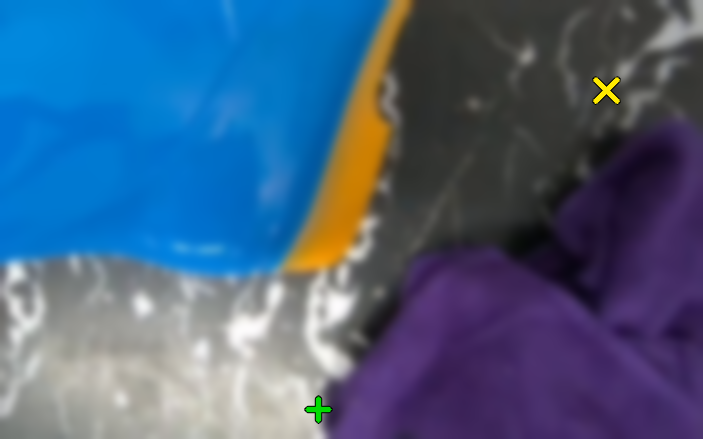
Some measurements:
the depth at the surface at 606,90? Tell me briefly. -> Maybe 0.236 metres.
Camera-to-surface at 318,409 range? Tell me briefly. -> Roughly 0.233 metres.
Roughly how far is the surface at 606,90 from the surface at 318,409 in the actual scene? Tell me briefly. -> Roughly 0.195 metres in a straight line.
